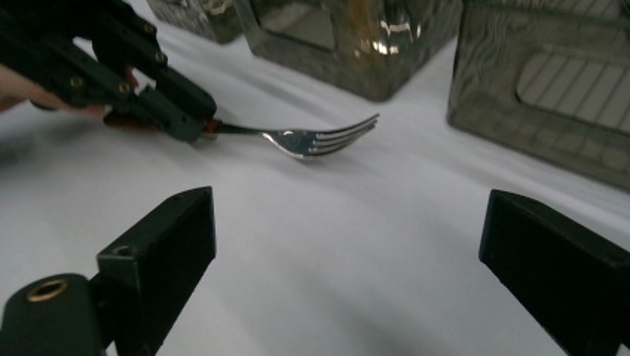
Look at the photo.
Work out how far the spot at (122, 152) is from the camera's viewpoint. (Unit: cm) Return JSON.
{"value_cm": 24.6}
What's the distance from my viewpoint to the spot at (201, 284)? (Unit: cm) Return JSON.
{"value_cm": 16.4}
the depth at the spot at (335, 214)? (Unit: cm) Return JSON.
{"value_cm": 17.4}
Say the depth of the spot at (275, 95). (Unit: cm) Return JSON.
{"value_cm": 25.1}
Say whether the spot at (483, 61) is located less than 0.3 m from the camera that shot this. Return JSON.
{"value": true}
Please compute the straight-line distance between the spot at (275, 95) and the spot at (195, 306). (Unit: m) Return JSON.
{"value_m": 0.160}
